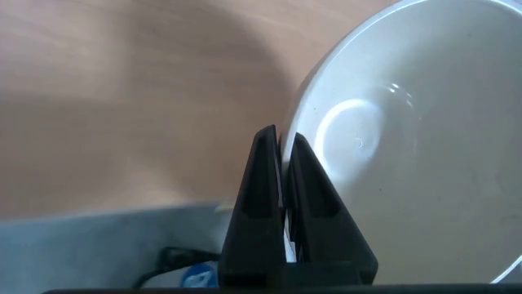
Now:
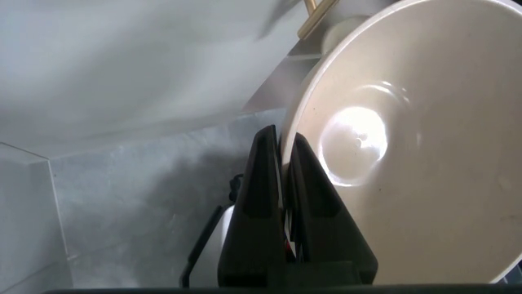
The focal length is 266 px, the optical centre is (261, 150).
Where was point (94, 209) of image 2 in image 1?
[12, 263]
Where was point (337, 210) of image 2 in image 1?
on the gripper
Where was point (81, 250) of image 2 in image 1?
out of view
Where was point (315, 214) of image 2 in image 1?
on the gripper
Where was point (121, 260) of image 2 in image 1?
out of view
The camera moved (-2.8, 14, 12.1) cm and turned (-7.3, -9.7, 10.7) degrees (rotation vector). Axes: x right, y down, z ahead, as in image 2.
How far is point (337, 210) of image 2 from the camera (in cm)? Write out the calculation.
Match in image 1: it moves with the camera, so can't triangulate
Depth by eye ≈ 7.8 cm
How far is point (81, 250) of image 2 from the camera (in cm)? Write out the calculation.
Match in image 1: out of view, so can't triangulate
Depth by eye ≈ 62.7 cm
